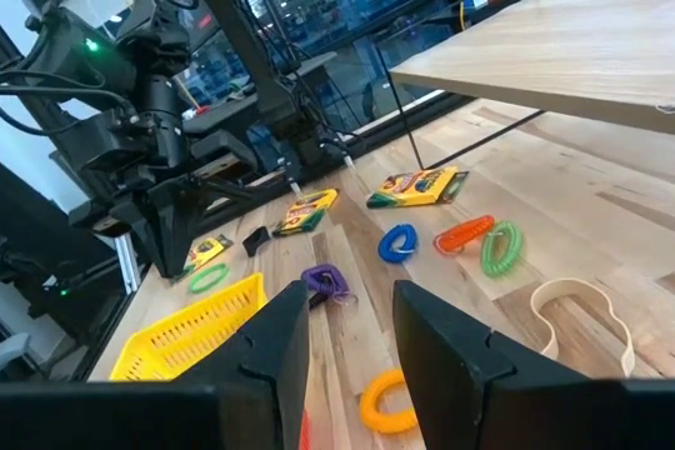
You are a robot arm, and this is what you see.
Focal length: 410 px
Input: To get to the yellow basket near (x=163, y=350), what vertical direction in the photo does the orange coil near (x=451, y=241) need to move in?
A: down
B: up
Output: A
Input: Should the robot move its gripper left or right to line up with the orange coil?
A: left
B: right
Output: B
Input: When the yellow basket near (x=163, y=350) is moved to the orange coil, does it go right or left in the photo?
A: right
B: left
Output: A
